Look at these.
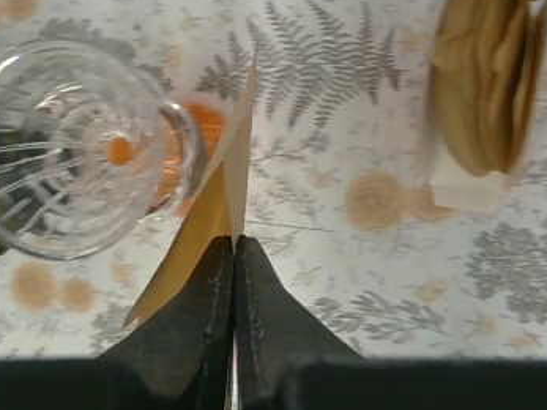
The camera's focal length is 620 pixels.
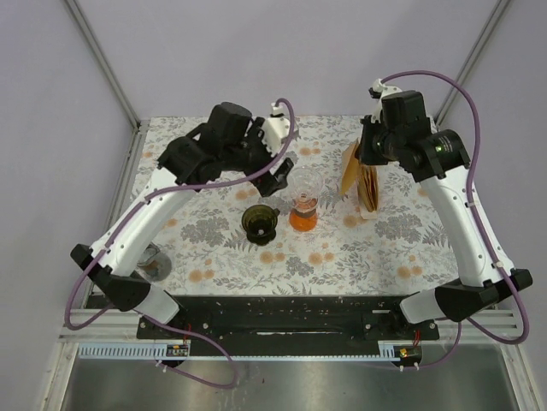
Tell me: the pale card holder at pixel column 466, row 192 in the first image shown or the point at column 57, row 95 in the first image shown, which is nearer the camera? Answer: The point at column 57, row 95 in the first image shown
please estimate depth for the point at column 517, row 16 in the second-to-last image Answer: 352 mm
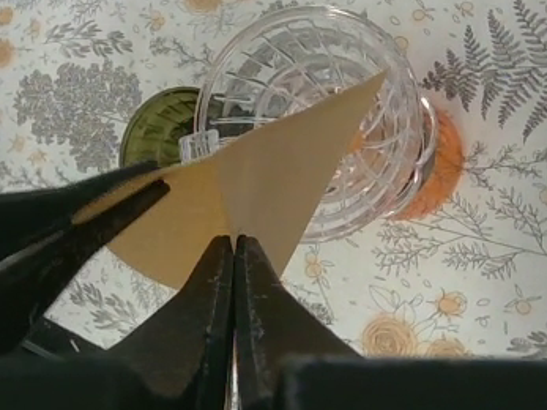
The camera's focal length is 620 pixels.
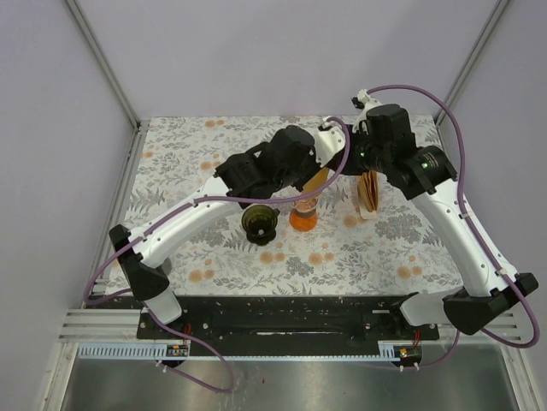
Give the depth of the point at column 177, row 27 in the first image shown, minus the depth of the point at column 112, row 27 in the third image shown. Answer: -78 mm
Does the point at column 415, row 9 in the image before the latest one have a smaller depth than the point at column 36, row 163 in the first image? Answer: No
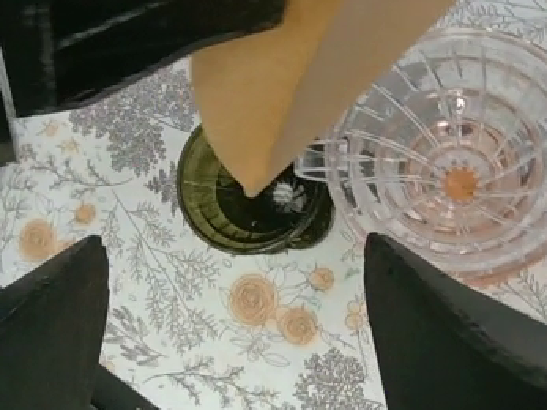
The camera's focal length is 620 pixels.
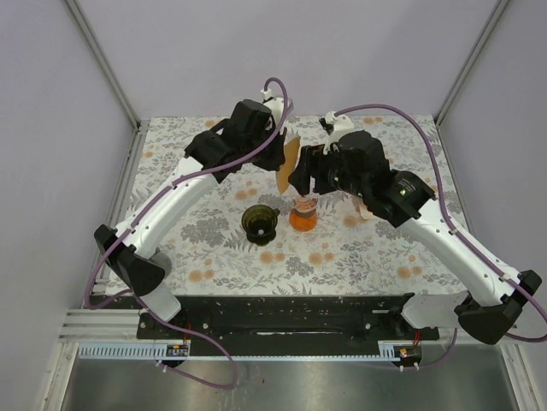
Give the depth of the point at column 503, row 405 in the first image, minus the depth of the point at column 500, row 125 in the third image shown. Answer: -404 mm
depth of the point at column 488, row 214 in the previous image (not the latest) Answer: 298 mm
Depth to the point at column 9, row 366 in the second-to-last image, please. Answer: 87 mm
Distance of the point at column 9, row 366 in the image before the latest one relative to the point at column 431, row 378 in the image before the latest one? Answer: 65 mm
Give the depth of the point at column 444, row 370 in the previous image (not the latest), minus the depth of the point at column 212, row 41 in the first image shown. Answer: -385 mm
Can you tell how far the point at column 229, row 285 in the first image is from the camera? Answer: 110 mm
